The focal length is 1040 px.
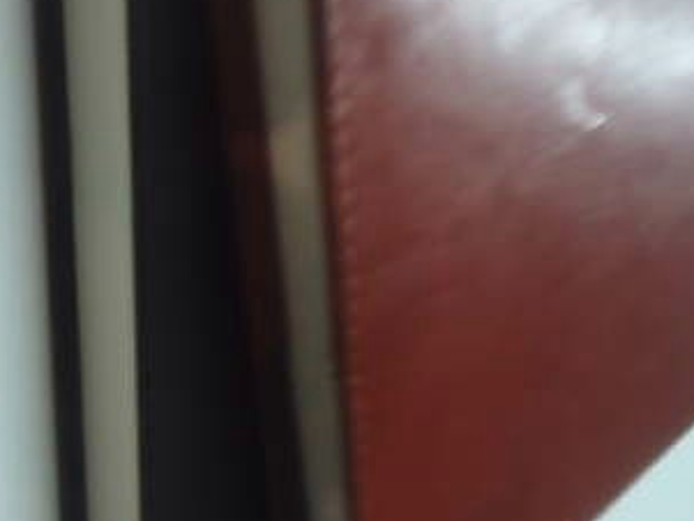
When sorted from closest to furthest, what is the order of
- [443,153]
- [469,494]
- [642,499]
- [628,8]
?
1. [443,153]
2. [469,494]
3. [628,8]
4. [642,499]

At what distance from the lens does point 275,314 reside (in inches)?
6.39

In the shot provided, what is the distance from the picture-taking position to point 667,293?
0.258 m

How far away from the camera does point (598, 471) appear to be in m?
0.239

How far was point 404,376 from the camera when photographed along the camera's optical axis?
0.171m

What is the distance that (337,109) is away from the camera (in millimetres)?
149

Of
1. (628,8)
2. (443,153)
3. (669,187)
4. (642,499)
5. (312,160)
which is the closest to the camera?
(312,160)

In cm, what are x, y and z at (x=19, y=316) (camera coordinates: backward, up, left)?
(-16.2, -0.9, 5.2)

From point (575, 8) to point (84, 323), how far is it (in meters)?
0.107

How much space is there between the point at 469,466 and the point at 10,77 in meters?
0.104

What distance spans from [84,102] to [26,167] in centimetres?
1.6

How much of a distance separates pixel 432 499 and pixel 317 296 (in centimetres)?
4.9

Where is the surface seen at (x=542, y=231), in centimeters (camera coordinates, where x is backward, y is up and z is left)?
(-20.4, 0.5, -3.6)

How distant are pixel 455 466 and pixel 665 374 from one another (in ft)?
0.310

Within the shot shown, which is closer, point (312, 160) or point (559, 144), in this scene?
point (312, 160)

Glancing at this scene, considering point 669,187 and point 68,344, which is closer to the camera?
point 68,344

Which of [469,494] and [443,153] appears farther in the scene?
[469,494]

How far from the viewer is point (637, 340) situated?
0.247m

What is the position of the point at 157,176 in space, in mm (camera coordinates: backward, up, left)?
(-153, 12, 28)

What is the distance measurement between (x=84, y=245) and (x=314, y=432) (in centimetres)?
4.7

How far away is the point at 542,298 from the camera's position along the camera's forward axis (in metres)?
0.207

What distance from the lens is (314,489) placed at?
0.168 m

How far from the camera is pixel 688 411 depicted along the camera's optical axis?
0.280 meters
